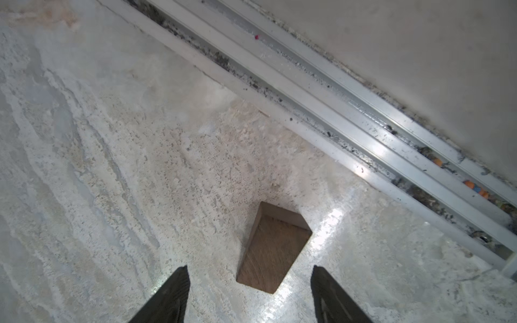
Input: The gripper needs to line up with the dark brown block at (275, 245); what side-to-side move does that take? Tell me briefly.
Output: Something like 1.7 centimetres right.
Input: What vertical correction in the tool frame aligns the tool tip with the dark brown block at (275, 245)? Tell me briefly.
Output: It's 0.3 centimetres up.
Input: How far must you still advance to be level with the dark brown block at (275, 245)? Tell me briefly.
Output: Estimated 1.7 centimetres.
